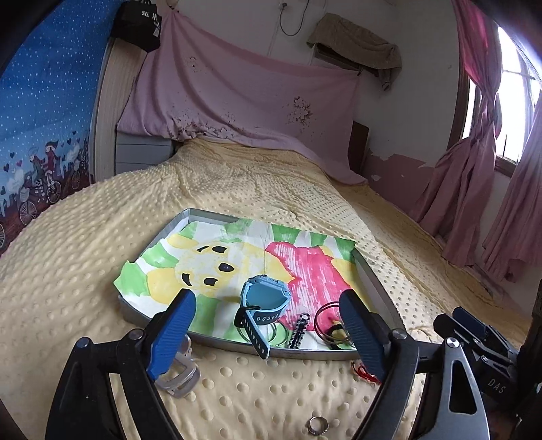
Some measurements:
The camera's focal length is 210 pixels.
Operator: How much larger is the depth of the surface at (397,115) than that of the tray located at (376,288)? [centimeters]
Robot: 89.7
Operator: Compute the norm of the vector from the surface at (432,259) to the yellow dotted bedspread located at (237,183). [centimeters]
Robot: 82.8
